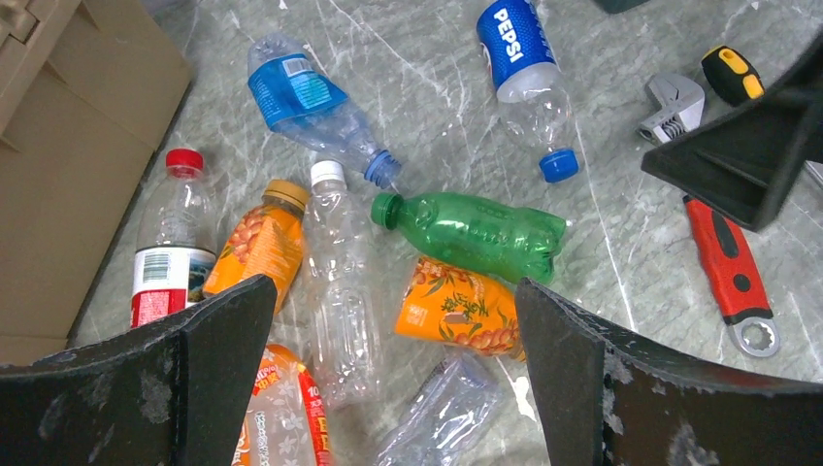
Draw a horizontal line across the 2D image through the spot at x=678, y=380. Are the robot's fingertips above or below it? Above.
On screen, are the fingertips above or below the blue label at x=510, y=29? Below.
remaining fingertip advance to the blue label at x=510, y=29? 29.6 centimetres.
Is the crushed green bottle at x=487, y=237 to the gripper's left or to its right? Right.
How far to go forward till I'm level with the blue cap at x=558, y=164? 19.1 centimetres.
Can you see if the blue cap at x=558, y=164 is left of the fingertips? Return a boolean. False
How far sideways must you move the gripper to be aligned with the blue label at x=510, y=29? 9.2 centimetres right.
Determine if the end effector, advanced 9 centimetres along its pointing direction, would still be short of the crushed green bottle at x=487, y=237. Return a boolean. True
